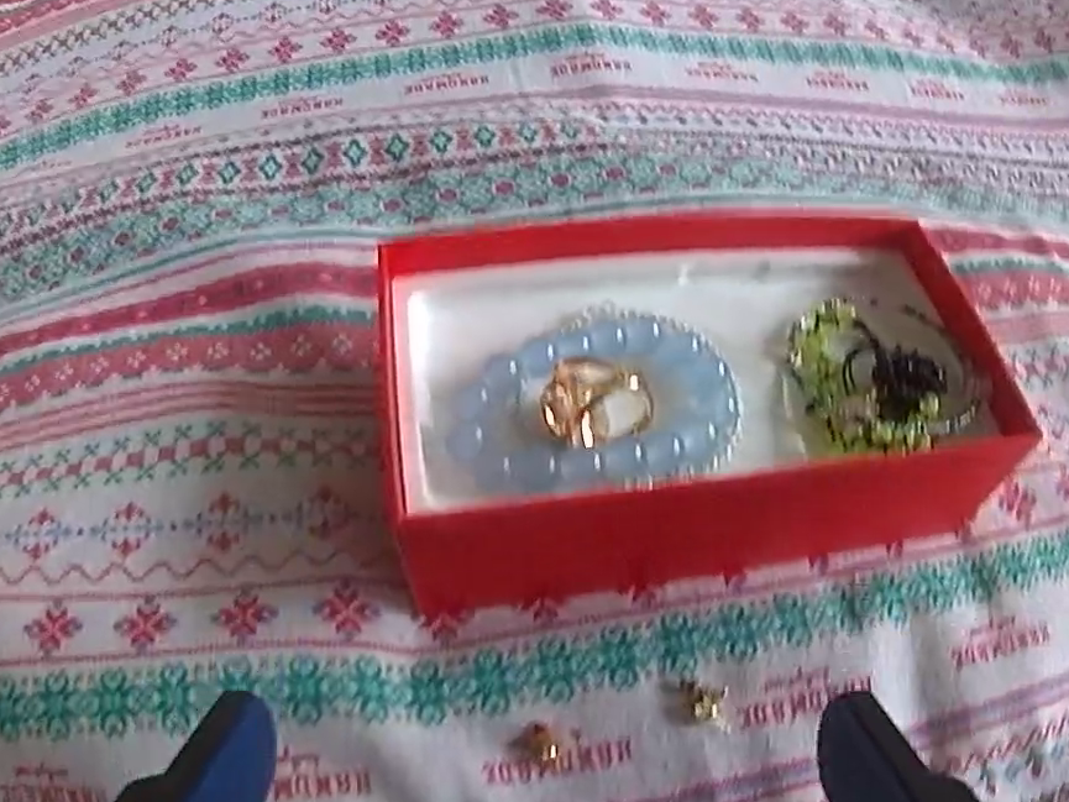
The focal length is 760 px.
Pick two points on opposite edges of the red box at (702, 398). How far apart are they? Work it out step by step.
Physical size: about 11.1 cm
Opposite edges: (675, 214), (729, 577)
Size in pixels = sqrt((729 - 675)^2 + (577 - 214)^2) = 367 px
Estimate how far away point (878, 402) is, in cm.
20.5
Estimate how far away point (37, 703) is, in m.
0.169
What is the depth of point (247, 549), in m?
0.208
